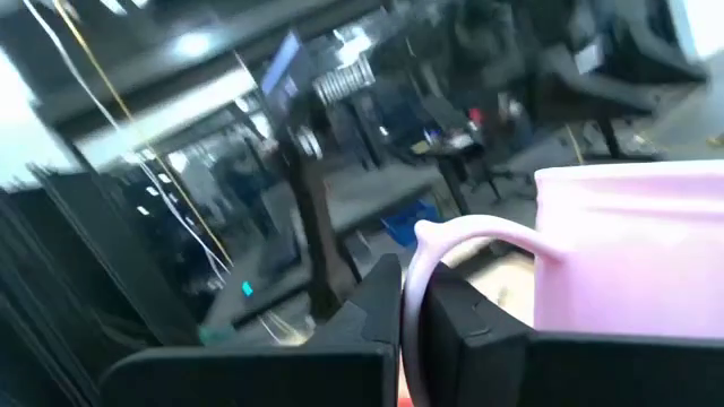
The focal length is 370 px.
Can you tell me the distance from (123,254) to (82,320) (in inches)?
26.70

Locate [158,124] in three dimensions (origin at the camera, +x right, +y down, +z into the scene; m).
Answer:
(-1.750, -0.667, 3.035)

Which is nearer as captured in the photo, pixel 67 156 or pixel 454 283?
pixel 454 283

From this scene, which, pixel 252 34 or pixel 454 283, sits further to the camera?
pixel 252 34

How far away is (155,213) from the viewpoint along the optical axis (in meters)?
3.08

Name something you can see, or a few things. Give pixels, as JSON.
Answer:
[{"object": "mug", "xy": [634, 249]}]

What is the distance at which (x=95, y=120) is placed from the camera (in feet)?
9.59

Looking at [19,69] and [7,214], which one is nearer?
[7,214]

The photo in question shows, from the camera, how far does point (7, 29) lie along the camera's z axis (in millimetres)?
2705

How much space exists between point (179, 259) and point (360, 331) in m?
3.54

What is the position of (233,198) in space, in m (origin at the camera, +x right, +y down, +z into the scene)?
(-1.201, -0.058, 3.253)

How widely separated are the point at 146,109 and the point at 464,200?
279.8 centimetres

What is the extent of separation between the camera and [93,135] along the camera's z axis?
2.94 metres

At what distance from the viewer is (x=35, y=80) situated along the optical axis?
2790mm

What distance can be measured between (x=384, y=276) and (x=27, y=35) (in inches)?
154.01

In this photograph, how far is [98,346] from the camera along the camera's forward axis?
200.2 centimetres

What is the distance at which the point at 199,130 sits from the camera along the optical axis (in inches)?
122.69

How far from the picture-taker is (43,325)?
1745mm
